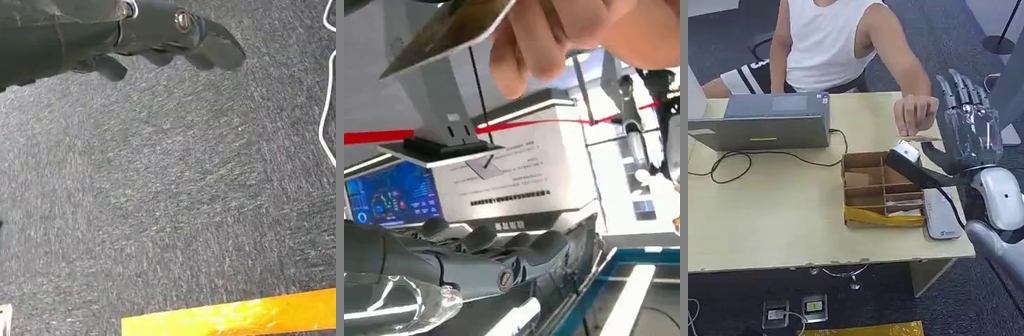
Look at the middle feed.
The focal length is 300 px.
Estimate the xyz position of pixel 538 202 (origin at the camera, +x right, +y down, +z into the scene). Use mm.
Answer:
(480, 669, 5937)

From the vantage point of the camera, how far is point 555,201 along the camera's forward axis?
228.03 inches

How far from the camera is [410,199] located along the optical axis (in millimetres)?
7150

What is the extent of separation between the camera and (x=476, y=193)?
21.580 feet

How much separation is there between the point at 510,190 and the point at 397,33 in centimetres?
506.1

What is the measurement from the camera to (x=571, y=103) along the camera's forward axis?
6257mm

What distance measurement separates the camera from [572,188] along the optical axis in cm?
563.2

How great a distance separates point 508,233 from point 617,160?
263.0cm

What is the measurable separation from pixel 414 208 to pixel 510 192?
8.485 feet

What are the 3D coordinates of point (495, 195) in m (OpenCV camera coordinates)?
(-0.364, 0.580, 6.354)

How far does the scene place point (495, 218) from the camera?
6437 millimetres

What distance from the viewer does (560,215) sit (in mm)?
5790

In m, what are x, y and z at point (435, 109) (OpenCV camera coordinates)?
(-0.311, -0.236, 1.196)

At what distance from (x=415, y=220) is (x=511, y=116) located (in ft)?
11.558

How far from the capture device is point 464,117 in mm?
1328

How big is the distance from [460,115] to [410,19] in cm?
44.4

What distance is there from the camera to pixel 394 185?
7.218 metres

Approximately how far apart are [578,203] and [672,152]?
3.959 meters
